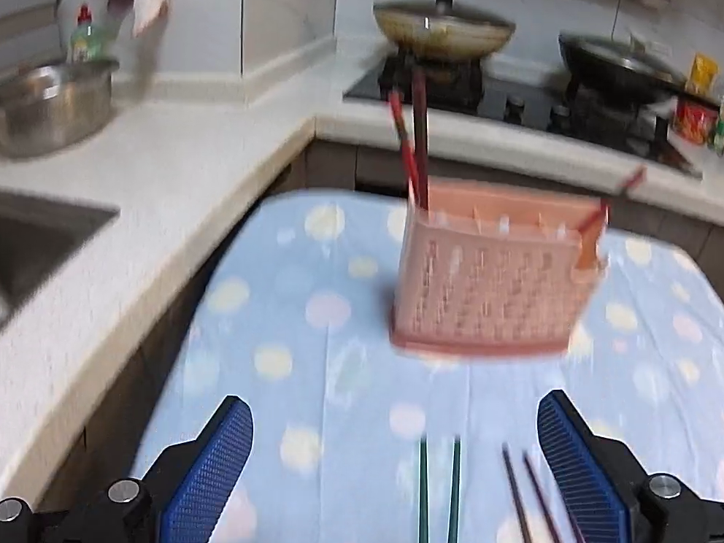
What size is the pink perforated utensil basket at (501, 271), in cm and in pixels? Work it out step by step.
True size ≈ 15.5 cm
Edge pixels: (490, 354), (512, 187)
Apparent size = √((512 − 490)² + (354 − 187)²) = 168 px
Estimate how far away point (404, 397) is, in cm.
37.2
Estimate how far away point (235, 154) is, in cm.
57.6
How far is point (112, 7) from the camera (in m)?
0.607
